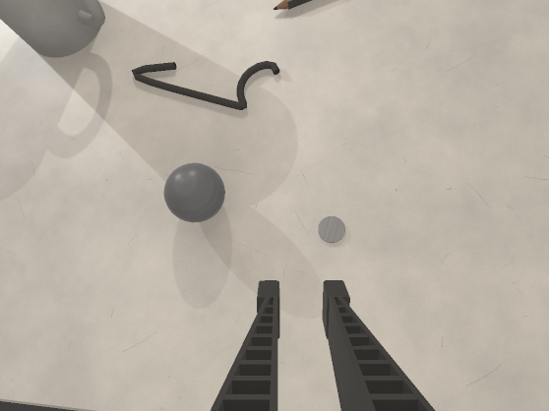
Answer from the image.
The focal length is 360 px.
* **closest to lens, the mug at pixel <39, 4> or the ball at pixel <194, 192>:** The ball.
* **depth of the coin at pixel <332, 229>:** 0.261 m.
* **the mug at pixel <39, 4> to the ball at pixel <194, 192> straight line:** 0.207 m.
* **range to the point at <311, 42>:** 0.310 m.
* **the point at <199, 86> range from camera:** 0.311 m.
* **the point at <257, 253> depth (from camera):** 0.265 m.
